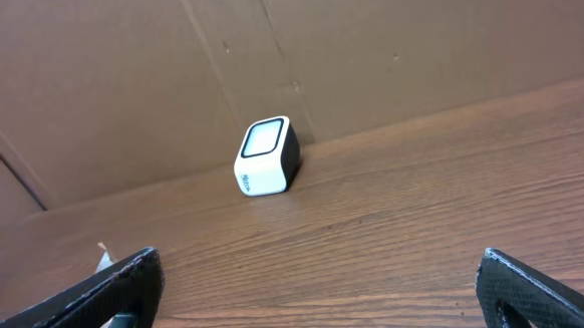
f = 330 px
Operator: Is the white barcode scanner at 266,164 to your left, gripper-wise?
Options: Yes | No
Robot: Yes
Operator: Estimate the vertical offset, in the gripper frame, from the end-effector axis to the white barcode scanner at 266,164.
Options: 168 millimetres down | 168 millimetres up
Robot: 168 millimetres down
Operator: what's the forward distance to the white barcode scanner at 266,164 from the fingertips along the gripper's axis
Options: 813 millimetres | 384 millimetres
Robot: 384 millimetres
